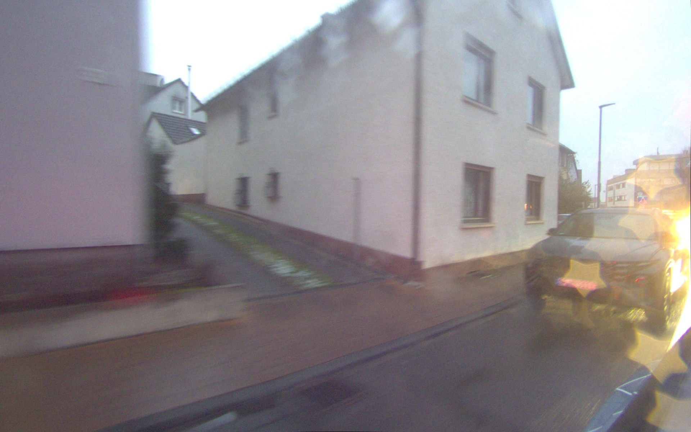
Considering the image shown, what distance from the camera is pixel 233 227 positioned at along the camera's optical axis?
10.5 meters

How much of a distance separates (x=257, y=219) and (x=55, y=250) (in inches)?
349

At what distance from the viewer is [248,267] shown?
6880mm

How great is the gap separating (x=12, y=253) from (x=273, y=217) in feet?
27.7

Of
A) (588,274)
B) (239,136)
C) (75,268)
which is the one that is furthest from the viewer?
(239,136)

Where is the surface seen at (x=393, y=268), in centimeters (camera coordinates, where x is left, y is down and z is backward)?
(-112, 114, -752)

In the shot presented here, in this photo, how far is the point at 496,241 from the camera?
356 inches

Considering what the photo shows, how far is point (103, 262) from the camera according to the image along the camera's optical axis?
3757 millimetres

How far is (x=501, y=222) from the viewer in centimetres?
918

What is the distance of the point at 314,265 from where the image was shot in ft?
24.2

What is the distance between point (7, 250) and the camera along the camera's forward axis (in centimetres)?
369

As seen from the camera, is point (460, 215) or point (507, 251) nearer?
point (460, 215)

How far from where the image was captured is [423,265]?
22.7ft

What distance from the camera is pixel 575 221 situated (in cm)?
731

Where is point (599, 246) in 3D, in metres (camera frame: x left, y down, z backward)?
(-3.81, 0.49, -5.26)

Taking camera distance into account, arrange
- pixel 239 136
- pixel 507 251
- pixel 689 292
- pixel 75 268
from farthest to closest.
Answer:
pixel 239 136
pixel 507 251
pixel 689 292
pixel 75 268

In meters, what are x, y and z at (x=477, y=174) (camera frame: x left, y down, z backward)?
(-3.30, -0.86, -8.61)

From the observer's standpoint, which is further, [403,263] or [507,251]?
[507,251]

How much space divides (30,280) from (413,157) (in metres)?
5.98

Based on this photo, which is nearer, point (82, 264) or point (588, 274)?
point (82, 264)

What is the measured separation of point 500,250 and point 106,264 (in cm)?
854

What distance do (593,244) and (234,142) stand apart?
12691mm

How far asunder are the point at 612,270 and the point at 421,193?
10.4 feet
